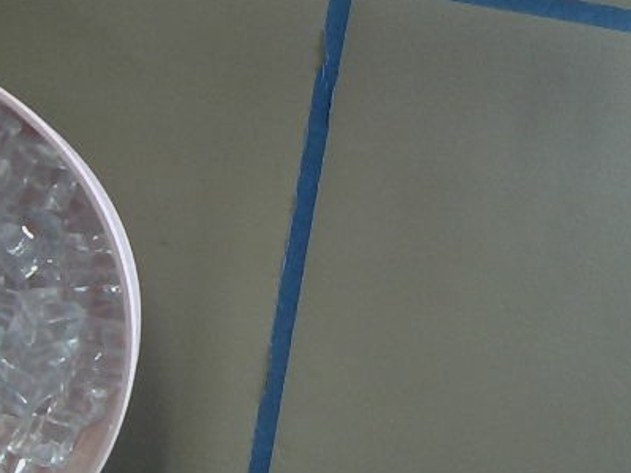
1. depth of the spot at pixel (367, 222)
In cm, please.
34.6 centimetres.
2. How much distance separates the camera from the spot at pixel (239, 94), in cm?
34.3 centimetres.
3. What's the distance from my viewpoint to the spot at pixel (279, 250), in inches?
13.7 inches.
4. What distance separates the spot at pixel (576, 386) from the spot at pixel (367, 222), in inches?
5.1 inches.
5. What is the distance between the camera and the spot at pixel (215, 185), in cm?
34.6 centimetres.
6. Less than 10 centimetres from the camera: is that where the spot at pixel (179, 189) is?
No.
